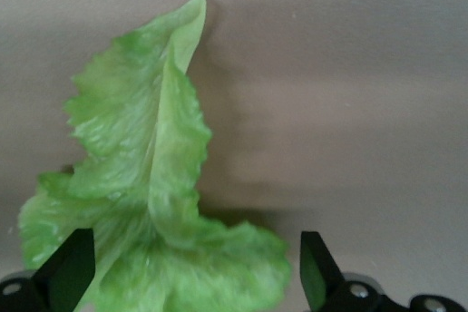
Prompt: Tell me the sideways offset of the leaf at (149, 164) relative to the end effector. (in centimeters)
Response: left: 1.9

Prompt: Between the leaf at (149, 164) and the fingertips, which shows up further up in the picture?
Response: the leaf at (149, 164)

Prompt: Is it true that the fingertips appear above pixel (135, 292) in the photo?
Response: yes

